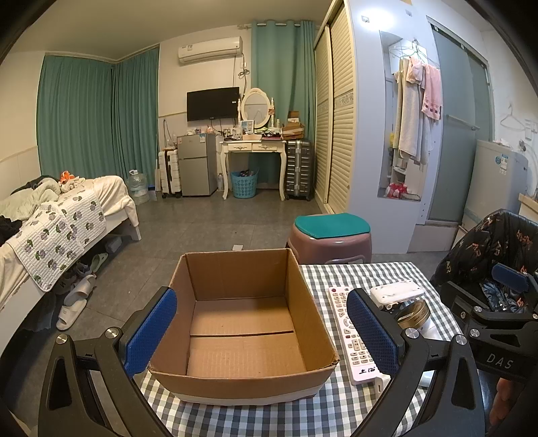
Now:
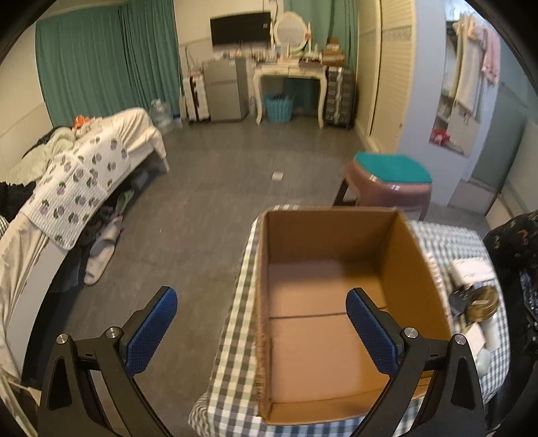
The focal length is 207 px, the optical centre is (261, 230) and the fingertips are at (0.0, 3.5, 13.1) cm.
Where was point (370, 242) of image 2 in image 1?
[273, 279]
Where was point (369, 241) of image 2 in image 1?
[273, 279]
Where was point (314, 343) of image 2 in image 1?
[223, 355]
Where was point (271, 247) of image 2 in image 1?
[194, 285]
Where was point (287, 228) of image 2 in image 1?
[204, 268]
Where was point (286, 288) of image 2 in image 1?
[206, 316]
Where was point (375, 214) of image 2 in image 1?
[272, 253]
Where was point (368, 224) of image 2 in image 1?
[268, 262]
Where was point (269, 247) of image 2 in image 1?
[193, 286]
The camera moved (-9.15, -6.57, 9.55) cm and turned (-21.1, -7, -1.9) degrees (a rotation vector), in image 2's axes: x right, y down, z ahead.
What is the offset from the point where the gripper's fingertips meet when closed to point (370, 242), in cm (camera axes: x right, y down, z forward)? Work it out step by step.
In image 1: (273, 279)
Lens distortion: too large to triangulate
Estimated depth ≈ 27.2 cm
Right of the camera ≈ 15.9 cm
Down from the camera ≈ 1.7 cm
Offset = (right, down, depth) - fingertips = (15.9, 1.7, 27.2) - (0.0, 3.5, 13.1) = (15.9, -1.8, 14.1) cm
Is that point where the fingertips would close? no
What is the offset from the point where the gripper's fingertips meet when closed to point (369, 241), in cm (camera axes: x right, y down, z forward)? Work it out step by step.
In image 1: (273, 279)
Lens distortion: too large to triangulate
Estimated depth ≈ 27.2 cm
Right of the camera ≈ 15.7 cm
Down from the camera ≈ 1.7 cm
Offset = (right, down, depth) - fingertips = (15.7, 1.7, 27.2) - (0.0, 3.5, 13.1) = (15.7, -1.8, 14.1) cm
Is that point where the fingertips would close? no
